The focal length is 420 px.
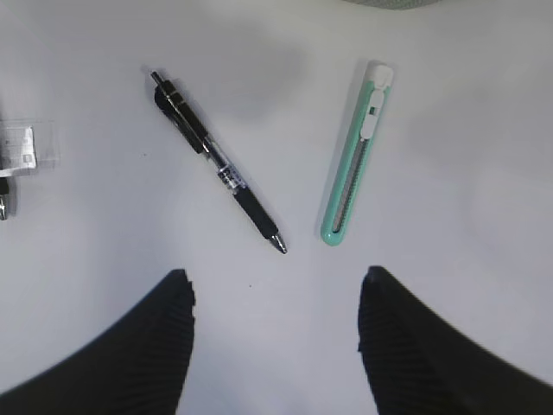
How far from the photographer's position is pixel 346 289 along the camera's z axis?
1.013 ft

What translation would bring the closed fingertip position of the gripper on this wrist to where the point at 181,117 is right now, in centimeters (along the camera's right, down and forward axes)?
(-6.1, -7.3, 15.1)

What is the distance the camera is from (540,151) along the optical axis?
0.318 meters

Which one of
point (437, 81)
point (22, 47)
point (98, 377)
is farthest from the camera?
point (437, 81)

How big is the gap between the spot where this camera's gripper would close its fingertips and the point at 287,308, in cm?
19.2

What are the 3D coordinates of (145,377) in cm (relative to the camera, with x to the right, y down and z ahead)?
(-2.4, 3.4, 7.9)

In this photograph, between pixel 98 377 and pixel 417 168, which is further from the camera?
pixel 417 168

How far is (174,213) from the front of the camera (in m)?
0.287

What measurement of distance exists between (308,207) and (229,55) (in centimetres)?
11.5

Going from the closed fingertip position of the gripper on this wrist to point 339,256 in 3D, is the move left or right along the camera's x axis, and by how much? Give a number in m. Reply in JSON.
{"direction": "right", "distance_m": 0.045}

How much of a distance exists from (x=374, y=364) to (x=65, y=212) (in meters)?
0.238

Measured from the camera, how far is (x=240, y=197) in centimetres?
28.3

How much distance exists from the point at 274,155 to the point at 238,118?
35 mm

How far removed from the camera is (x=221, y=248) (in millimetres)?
294

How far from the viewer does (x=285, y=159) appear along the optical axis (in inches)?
11.55

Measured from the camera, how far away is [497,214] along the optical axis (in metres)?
0.318

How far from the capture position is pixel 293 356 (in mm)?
309

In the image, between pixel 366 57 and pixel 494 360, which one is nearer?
pixel 494 360

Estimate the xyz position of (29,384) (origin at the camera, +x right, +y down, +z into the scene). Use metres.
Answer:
(-0.038, 0.030, 0.066)

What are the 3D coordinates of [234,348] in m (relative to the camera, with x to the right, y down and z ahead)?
(-0.031, 0.112, 0.302)

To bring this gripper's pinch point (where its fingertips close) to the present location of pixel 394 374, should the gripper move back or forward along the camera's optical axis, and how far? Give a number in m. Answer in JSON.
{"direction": "back", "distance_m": 0.029}

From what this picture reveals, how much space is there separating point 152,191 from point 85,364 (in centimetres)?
21.9

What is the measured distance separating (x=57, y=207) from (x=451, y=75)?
28.2 cm

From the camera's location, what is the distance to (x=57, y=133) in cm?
27.2

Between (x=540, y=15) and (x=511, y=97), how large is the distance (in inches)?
2.41

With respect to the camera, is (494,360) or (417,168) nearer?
(494,360)

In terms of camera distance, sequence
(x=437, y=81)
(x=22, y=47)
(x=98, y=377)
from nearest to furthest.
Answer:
(x=98, y=377) → (x=22, y=47) → (x=437, y=81)
